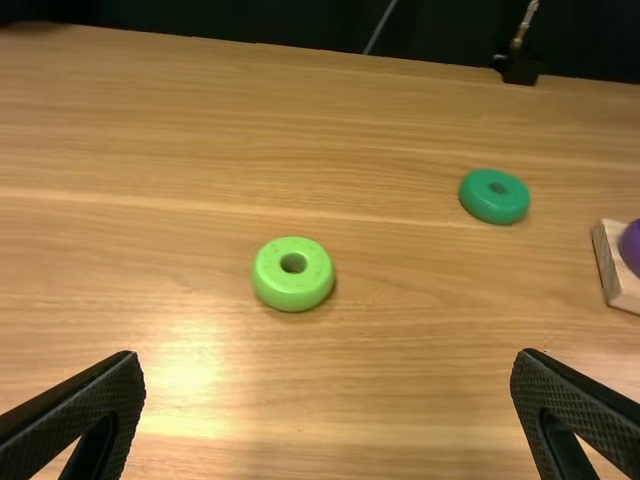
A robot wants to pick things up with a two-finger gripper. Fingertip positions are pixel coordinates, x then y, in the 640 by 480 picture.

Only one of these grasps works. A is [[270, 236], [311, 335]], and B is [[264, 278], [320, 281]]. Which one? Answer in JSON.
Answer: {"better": "A", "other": "too_narrow"}

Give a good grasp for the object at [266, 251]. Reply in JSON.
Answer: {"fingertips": [[235, 276], [348, 283]]}

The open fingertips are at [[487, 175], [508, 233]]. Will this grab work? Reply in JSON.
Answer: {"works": true}

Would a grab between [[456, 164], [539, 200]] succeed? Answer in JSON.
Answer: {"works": false, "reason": "slips"}

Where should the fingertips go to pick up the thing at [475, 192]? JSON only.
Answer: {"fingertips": [[448, 183], [536, 221]]}

